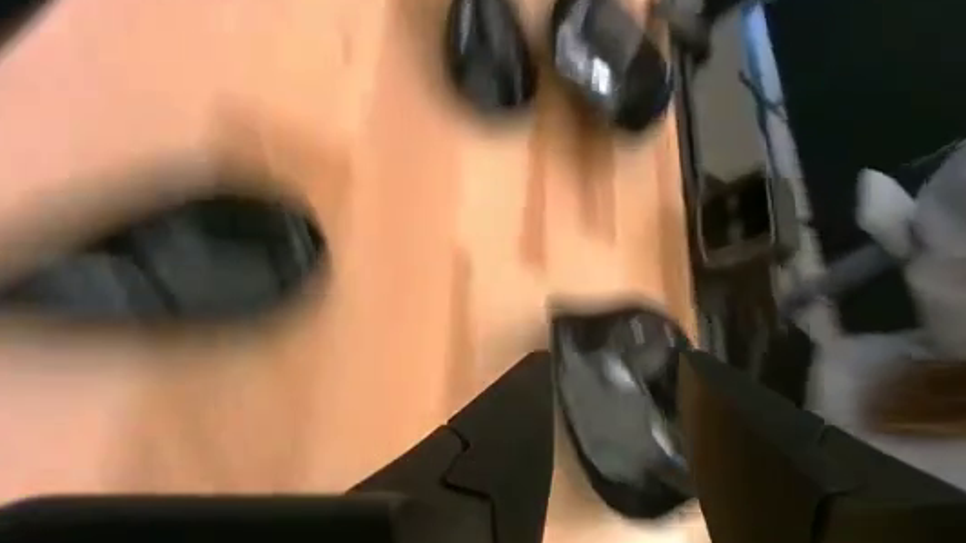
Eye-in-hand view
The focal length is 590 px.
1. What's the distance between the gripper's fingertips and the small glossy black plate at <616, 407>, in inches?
5 in
